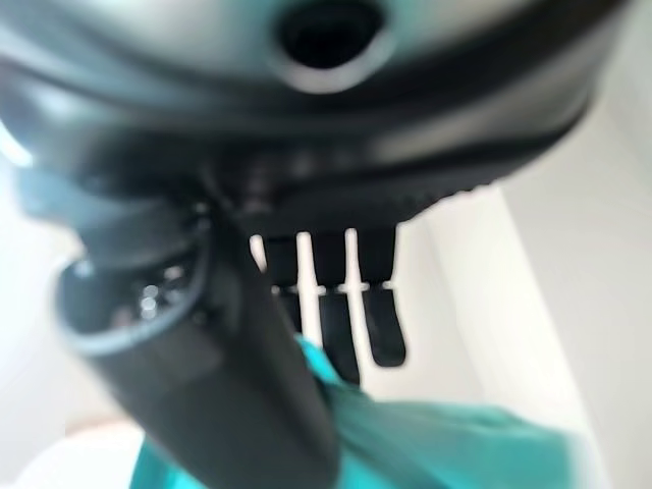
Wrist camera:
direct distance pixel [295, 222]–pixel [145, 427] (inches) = 2
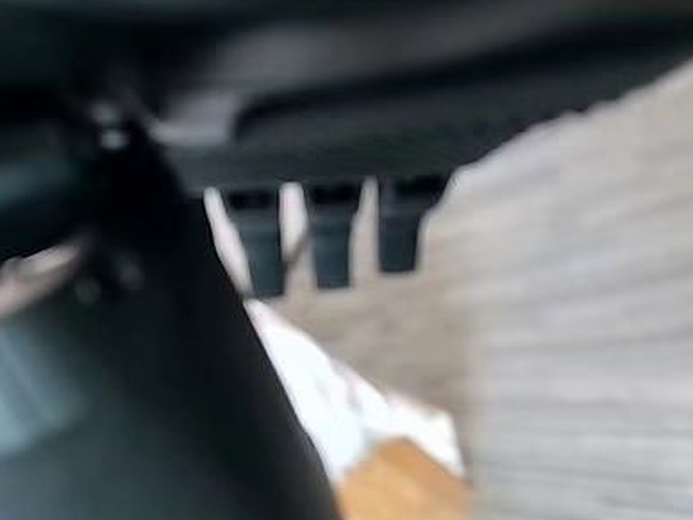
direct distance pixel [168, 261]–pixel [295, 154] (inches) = 1
